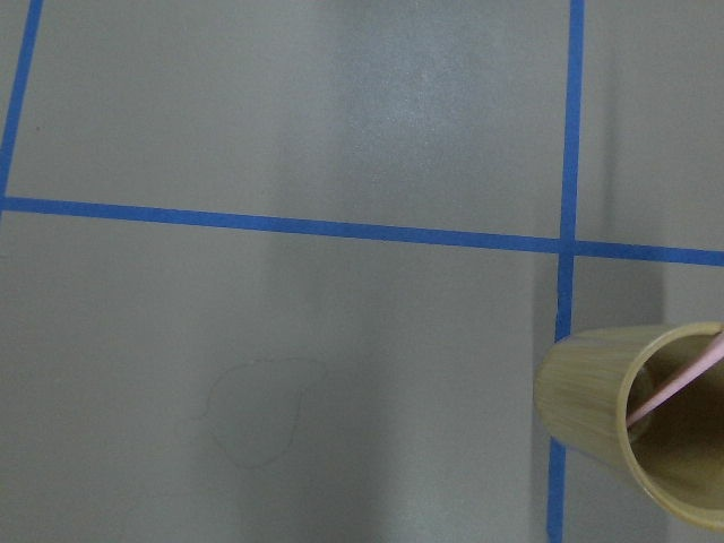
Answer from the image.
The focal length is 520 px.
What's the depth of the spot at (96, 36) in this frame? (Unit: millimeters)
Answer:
387 millimeters, roughly.
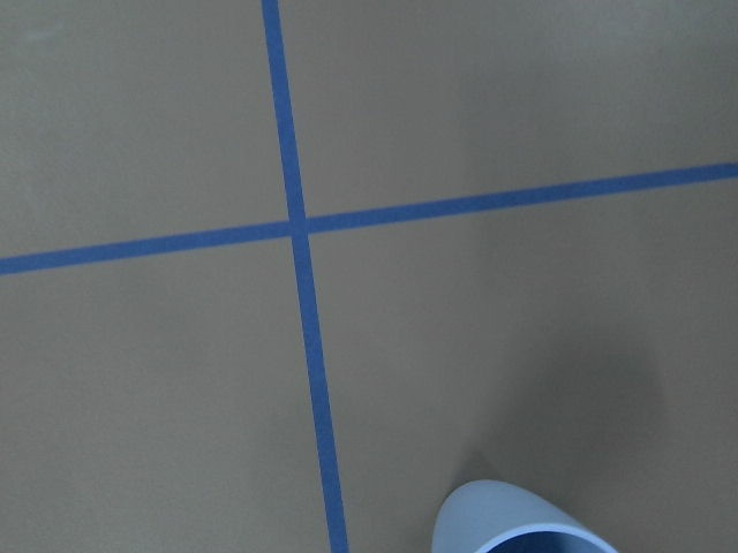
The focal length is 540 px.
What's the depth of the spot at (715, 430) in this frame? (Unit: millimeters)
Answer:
313 millimeters, roughly.
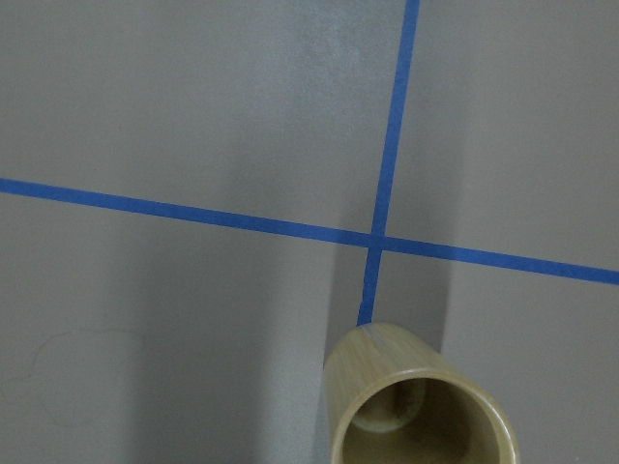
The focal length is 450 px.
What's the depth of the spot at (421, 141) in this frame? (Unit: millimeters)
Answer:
328 millimeters, roughly.
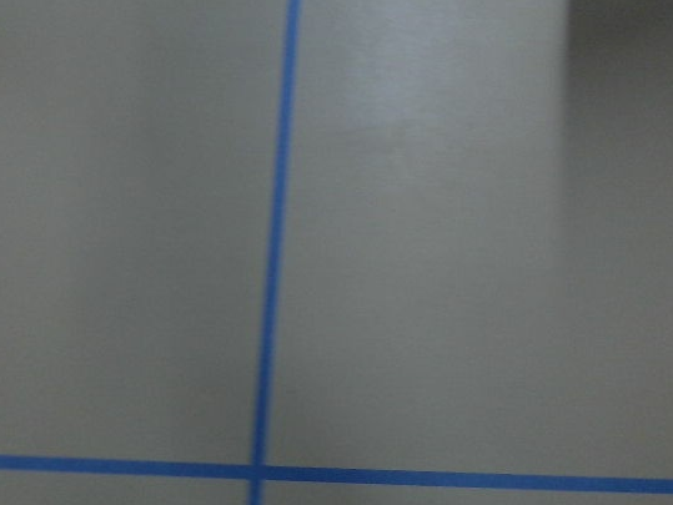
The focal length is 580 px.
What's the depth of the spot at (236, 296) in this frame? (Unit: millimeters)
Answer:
424 millimeters, roughly.
